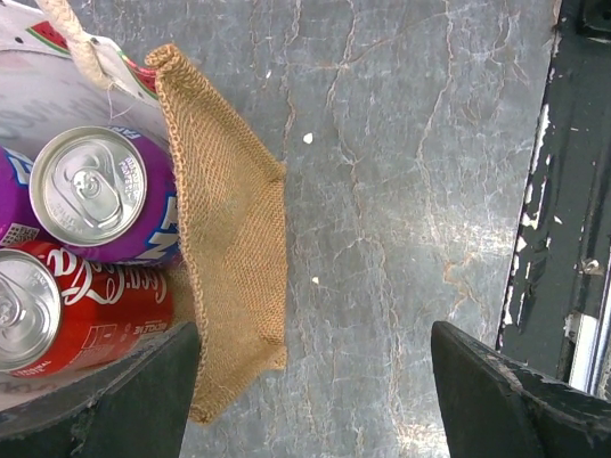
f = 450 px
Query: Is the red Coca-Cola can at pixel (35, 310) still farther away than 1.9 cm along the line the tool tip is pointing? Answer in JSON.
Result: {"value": true}
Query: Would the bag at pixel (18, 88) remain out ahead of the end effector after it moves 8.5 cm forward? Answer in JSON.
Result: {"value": true}
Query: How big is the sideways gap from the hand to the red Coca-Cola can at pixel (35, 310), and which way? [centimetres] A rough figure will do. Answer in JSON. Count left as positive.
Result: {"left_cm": 12}
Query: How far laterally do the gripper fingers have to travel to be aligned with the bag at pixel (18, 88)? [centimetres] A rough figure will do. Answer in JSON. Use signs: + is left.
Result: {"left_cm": 15}
